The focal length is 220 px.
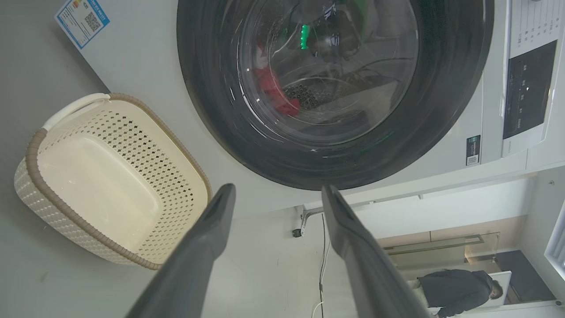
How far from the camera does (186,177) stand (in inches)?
17.81

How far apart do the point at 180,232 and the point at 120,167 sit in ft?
0.659

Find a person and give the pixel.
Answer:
[458,287]

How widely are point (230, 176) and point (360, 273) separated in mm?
473

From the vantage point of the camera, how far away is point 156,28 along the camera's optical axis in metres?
0.345

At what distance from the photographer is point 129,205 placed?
17.73 inches

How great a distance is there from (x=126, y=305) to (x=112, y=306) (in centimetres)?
2.8

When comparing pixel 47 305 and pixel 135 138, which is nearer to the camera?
pixel 47 305

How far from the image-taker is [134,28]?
34.7 centimetres

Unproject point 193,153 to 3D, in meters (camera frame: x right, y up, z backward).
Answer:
(-0.200, 0.010, -0.485)

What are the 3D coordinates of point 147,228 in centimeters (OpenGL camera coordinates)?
(-26.1, -13.8, -41.6)

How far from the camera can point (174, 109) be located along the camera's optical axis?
16.82 inches

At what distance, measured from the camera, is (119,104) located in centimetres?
37.0

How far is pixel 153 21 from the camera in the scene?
0.338 metres

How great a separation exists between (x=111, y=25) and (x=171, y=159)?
0.256m

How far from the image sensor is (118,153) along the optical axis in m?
0.432

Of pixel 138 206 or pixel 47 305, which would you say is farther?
pixel 138 206
